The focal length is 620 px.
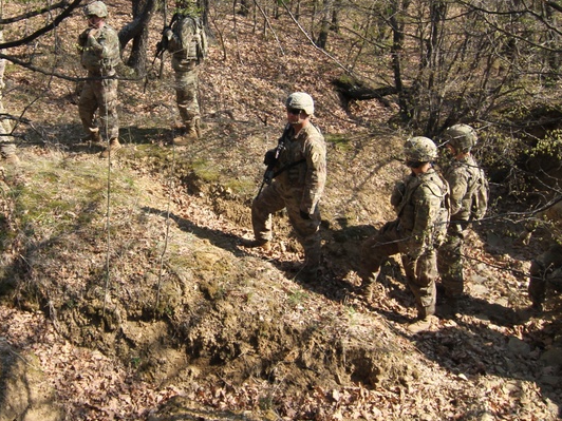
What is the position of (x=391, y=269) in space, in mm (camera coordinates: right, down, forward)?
(1459, 784, 8851)

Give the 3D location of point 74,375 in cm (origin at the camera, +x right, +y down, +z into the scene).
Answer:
(-223, 178, 657)

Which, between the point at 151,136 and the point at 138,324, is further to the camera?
the point at 151,136

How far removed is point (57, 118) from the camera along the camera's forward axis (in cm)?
1025

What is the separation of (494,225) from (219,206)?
15.6 feet

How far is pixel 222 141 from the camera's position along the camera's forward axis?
9.99m

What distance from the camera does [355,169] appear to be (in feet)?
33.9

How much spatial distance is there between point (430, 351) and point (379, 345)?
2.59ft

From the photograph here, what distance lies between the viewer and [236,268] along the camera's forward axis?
764 centimetres

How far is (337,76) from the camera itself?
45.1ft

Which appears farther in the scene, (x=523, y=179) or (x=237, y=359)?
(x=523, y=179)

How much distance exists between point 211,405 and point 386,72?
8.74 m

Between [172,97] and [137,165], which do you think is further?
[172,97]

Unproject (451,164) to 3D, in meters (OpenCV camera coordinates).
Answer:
(2.09, -0.60, 8.13)

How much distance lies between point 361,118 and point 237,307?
22.1 feet

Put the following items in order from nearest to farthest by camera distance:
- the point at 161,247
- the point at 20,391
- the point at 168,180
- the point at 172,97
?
the point at 20,391, the point at 161,247, the point at 168,180, the point at 172,97

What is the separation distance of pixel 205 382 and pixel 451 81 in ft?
21.7

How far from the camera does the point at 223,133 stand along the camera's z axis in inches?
404

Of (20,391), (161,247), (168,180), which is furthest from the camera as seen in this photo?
(168,180)

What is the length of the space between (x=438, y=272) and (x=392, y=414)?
227 cm

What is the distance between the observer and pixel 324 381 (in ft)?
22.9

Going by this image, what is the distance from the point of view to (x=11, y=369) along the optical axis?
6224mm

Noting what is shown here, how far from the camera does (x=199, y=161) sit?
940cm
